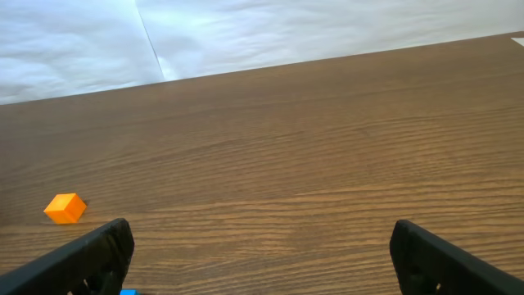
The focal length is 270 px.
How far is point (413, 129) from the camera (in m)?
0.38
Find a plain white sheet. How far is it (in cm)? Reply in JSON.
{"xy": [77, 50], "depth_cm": 58.4}
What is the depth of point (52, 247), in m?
0.30
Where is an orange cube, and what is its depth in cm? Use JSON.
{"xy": [66, 207], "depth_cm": 31.7}
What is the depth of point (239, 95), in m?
0.53
